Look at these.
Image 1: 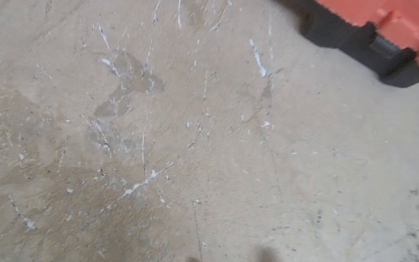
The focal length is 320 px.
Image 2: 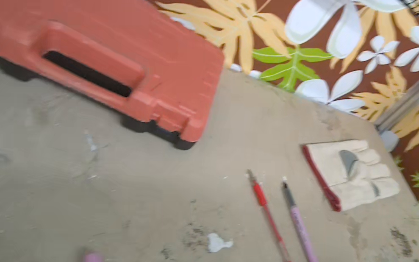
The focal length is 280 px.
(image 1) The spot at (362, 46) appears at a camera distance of two hundred twenty-eight millimetres.
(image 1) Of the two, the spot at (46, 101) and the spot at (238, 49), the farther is the spot at (238, 49).
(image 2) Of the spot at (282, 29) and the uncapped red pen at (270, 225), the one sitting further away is the spot at (282, 29).
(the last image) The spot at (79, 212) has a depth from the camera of three hundred millimetres.
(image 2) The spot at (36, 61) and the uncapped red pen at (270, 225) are three hundred eight millimetres apart.
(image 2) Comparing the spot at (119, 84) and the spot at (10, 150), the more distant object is the spot at (119, 84).
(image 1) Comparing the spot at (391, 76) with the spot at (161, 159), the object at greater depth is the spot at (391, 76).
